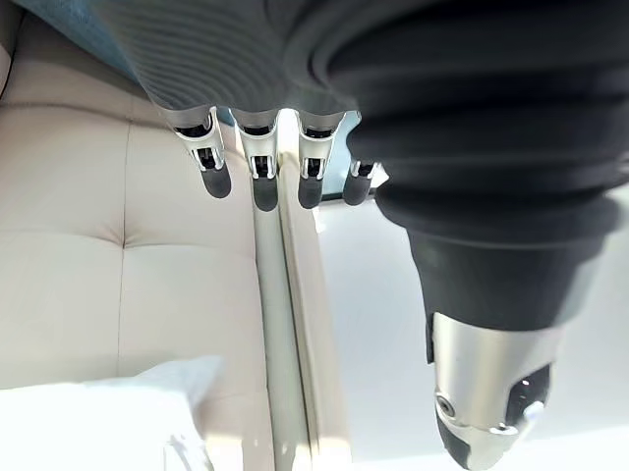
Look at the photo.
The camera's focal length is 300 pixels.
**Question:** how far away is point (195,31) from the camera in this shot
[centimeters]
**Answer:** About 6.4 centimeters.

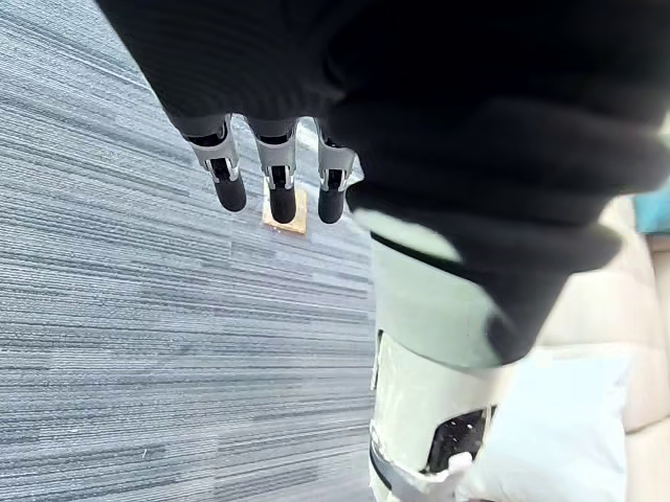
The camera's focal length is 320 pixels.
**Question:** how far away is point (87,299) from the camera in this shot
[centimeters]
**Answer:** About 43.6 centimeters.

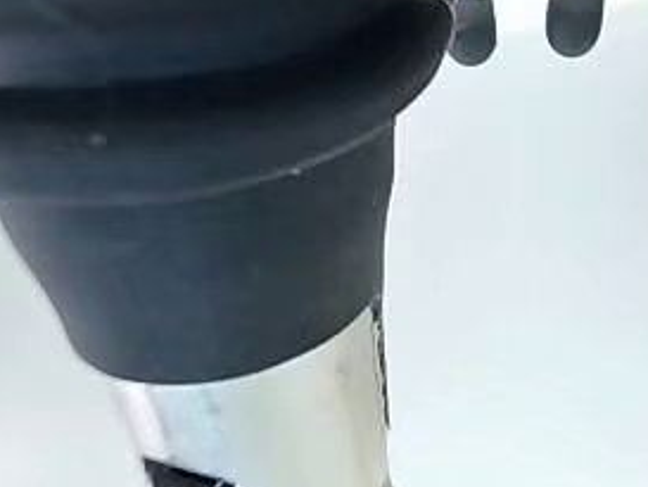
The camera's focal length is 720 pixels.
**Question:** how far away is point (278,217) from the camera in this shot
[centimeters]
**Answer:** About 5.9 centimeters.

